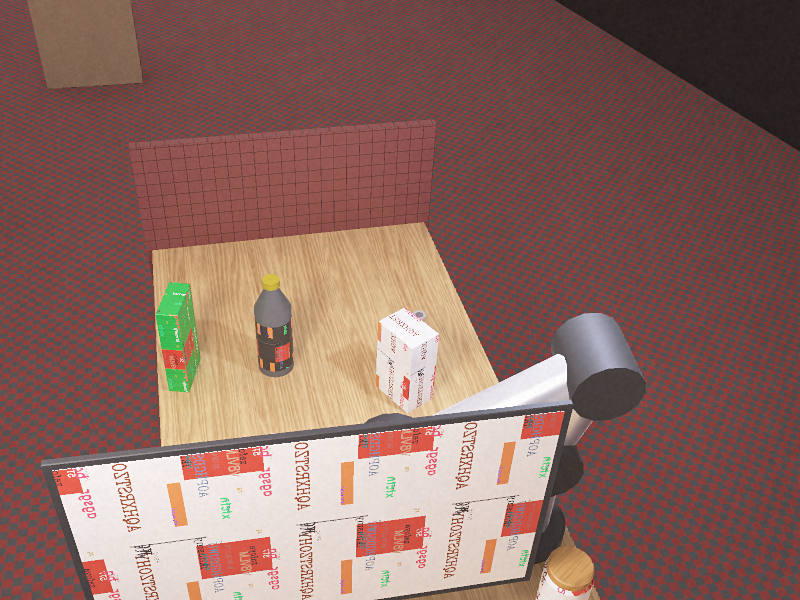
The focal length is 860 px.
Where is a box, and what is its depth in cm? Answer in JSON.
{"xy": [178, 336], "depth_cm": 144.9}
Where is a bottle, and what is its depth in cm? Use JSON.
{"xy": [273, 329], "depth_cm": 150.0}
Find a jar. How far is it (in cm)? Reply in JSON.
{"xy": [566, 575], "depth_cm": 115.4}
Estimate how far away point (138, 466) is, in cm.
86.8
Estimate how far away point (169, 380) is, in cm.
151.8
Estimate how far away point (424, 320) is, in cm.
170.8
